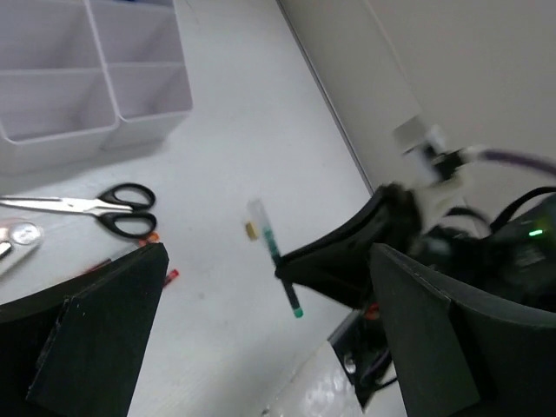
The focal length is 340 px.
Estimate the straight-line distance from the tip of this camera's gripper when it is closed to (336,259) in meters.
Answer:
0.146

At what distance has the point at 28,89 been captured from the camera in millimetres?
282

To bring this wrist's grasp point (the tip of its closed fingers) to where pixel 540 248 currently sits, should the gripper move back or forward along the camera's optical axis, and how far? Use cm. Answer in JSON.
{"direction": "forward", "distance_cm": 5.2}

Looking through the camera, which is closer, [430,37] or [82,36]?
[82,36]

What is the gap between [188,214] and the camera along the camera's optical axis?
0.427 m

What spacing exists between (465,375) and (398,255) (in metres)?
0.052

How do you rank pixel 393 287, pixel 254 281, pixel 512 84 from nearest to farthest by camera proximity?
pixel 393 287 < pixel 254 281 < pixel 512 84

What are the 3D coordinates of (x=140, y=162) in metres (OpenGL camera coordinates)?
(-0.167, 0.060, -0.404)

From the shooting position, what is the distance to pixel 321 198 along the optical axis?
623 millimetres

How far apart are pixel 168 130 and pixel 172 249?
14.5 centimetres

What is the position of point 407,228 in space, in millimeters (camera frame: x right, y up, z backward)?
(92, -11, -246)

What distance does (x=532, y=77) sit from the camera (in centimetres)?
58.8

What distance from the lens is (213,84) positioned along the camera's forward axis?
1.733ft

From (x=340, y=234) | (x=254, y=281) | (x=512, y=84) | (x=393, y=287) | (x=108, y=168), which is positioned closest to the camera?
(x=393, y=287)

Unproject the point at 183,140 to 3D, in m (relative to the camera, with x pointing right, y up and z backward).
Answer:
(-0.131, 0.099, -0.458)

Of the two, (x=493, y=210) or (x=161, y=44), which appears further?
(x=493, y=210)

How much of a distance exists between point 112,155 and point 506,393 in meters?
0.409

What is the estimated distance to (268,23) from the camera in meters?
0.688

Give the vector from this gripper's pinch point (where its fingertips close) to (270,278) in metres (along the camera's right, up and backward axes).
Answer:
(-0.008, -0.076, -0.334)

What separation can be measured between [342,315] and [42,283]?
42.4 centimetres

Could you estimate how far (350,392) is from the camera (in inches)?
20.03

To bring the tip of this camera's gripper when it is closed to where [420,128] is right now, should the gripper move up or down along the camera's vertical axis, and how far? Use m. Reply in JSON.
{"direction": "up", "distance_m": 0.075}

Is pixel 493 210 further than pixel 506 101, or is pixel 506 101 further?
pixel 493 210

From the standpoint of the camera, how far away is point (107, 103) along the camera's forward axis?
0.321m

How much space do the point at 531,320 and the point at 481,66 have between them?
2.338 ft

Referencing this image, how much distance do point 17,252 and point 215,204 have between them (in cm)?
22.8

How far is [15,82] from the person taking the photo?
0.876 ft
